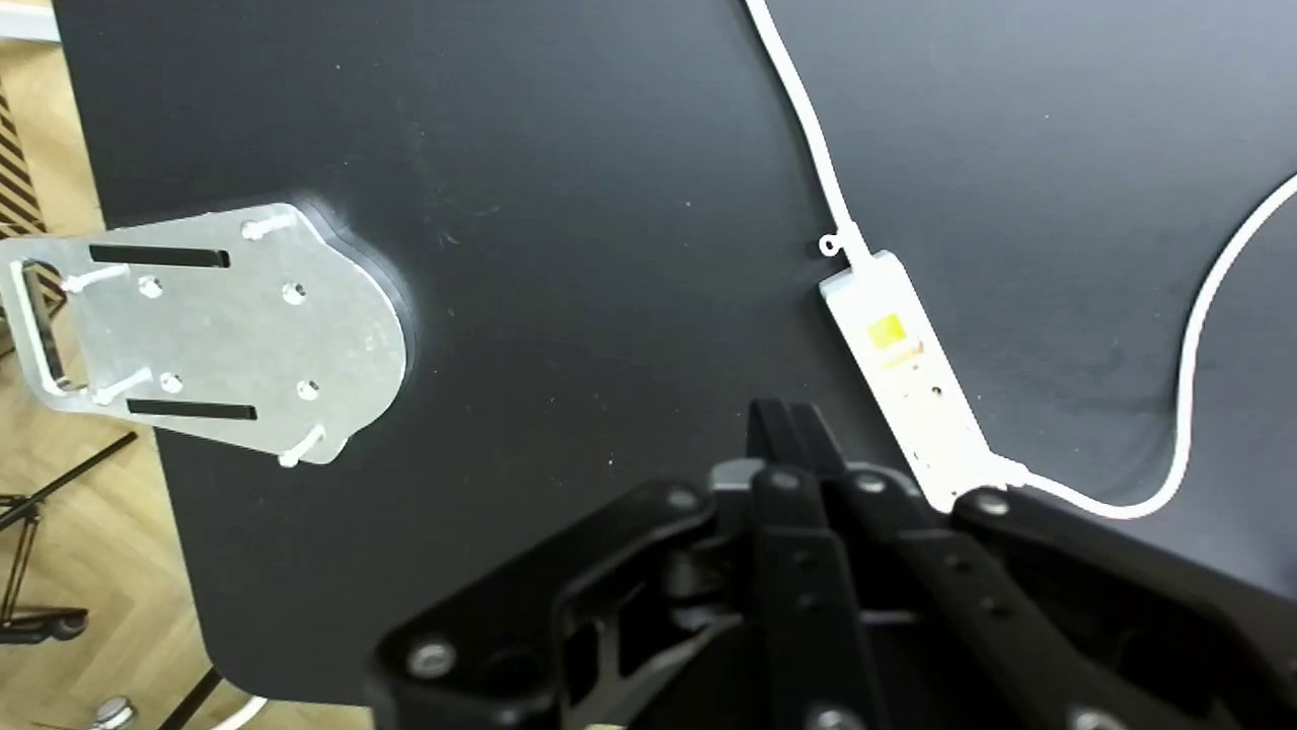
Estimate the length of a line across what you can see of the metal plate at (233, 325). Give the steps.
True span ~ 28.5 cm
Opposite edges: (23, 371), (401, 320)
Apparent span = sqrt((401 - 23)**2 + (371 - 320)**2) = 381 px
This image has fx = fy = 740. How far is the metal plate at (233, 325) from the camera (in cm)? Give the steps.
Distance from the camera = focal length * true span / apparent span = 740 * 28.5 / 381 = 55.4 cm
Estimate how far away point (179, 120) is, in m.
0.484
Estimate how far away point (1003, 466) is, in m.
0.518
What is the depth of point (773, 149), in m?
0.465
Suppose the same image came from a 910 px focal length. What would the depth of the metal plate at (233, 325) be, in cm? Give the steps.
Distance from the camera = focal length * true span / apparent span = 910 * 28.5 / 381 = 68.1 cm
